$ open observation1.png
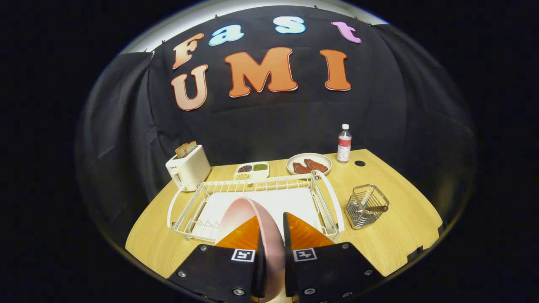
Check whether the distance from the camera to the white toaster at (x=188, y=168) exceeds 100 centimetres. nope
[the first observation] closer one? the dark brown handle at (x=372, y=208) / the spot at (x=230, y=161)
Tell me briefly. The dark brown handle at (x=372, y=208), it seems.
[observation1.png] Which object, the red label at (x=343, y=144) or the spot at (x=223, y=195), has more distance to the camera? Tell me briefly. The red label at (x=343, y=144).
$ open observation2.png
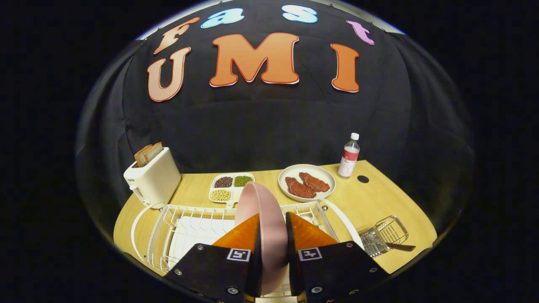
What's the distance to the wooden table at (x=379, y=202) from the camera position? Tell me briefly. Its depth is about 32.9 centimetres.
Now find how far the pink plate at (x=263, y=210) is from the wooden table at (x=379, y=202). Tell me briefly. Best guess: 43.3 centimetres.
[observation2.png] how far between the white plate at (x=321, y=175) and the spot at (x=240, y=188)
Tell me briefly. That's roughly 29.2 centimetres.
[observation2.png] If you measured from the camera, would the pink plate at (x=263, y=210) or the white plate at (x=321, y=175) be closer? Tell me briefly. Looks like the pink plate.
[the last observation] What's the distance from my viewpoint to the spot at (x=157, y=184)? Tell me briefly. Around 29.3 centimetres.
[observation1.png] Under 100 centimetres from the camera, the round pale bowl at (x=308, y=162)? yep
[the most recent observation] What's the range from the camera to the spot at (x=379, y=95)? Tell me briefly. Looks like 47.2 centimetres.
